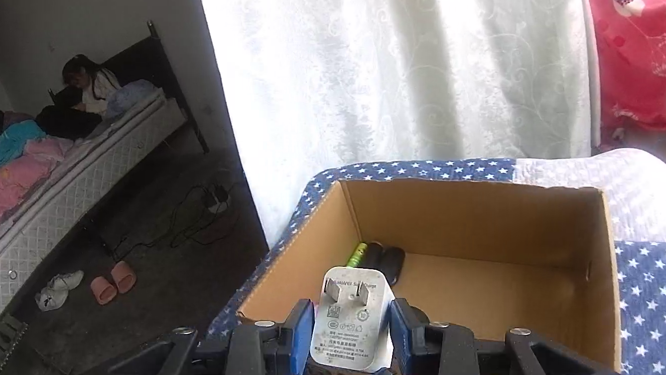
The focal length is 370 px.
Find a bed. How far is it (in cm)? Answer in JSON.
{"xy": [56, 177], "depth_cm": 138.8}
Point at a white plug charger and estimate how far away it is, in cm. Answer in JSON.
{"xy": [350, 324], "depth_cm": 12.8}
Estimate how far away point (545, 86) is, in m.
0.968
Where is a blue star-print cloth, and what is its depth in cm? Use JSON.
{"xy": [664, 327], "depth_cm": 26.6}
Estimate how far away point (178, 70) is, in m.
1.949
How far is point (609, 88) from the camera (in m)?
1.066
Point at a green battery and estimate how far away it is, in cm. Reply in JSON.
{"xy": [357, 255], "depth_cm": 46.2}
